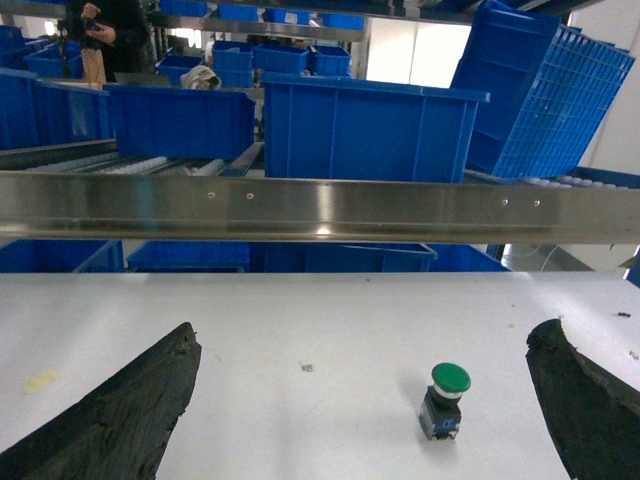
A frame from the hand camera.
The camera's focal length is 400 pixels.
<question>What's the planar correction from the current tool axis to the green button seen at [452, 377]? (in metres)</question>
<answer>0.108 right, 0.228 down</answer>
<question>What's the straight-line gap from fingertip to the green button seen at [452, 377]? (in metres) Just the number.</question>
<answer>0.317</answer>
